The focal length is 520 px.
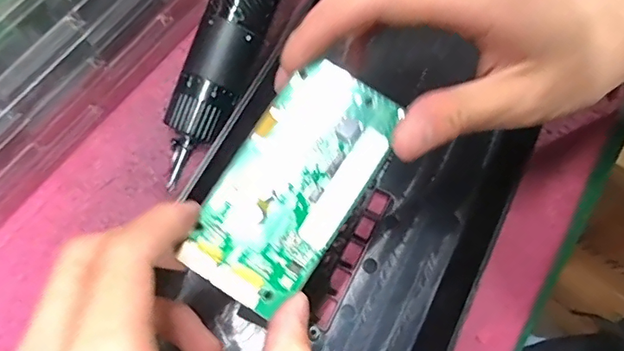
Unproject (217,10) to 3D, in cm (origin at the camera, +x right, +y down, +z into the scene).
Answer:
(-4.8, -8.4, 26.4)

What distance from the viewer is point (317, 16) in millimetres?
197

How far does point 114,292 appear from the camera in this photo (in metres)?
0.146

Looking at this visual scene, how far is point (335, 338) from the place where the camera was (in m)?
0.252

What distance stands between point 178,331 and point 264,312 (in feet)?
0.121

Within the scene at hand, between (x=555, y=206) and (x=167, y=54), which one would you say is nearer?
(x=555, y=206)

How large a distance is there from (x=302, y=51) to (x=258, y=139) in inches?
1.51

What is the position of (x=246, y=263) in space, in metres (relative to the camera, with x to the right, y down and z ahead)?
(-0.025, 0.033, 0.195)

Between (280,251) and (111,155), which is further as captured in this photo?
(111,155)

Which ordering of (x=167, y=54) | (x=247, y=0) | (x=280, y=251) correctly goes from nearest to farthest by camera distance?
1. (x=280, y=251)
2. (x=247, y=0)
3. (x=167, y=54)

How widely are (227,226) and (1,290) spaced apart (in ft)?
0.466

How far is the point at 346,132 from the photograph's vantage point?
20.0cm

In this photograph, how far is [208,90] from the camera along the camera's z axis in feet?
0.873

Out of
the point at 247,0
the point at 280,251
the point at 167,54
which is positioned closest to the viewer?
the point at 280,251

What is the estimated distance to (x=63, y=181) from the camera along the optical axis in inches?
10.93

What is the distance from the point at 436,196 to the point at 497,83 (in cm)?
8.8

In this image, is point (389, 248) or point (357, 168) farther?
point (389, 248)

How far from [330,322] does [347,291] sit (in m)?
0.017

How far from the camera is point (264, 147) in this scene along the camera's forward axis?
200 millimetres

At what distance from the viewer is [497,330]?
0.260 meters

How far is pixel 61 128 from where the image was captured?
27.8 centimetres

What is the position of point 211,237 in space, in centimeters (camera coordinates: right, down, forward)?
(-3.8, 2.3, 19.6)

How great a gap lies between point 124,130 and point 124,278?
16.0 centimetres
